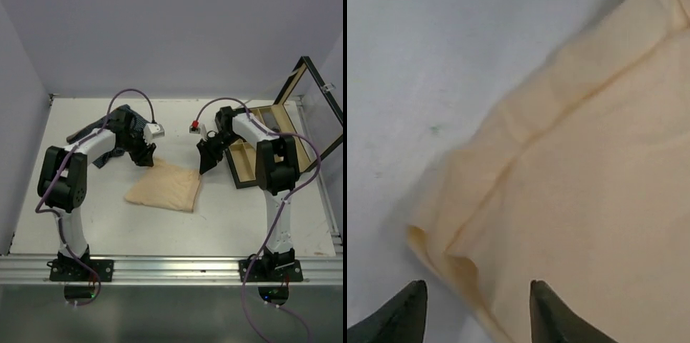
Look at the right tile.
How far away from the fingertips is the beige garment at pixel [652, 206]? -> I'd put it at 10.5 centimetres.
